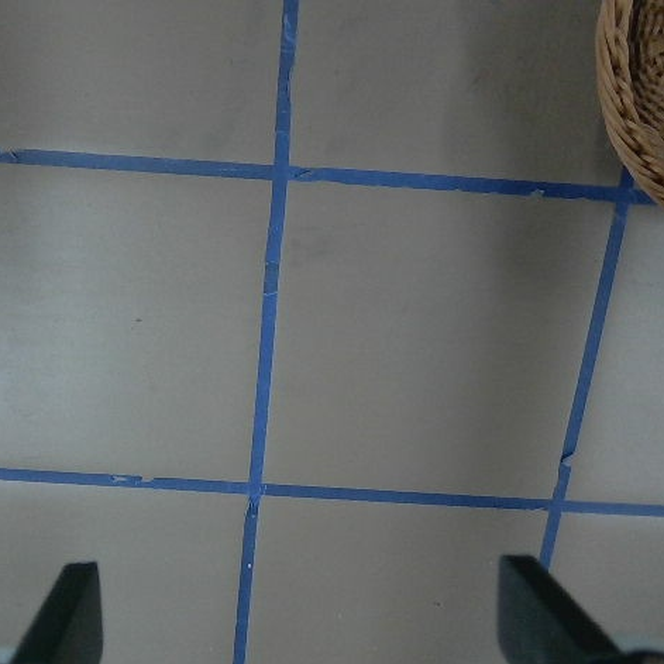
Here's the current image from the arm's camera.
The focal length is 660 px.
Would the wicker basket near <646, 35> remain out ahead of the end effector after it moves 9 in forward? Yes.
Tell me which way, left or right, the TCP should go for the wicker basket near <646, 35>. right
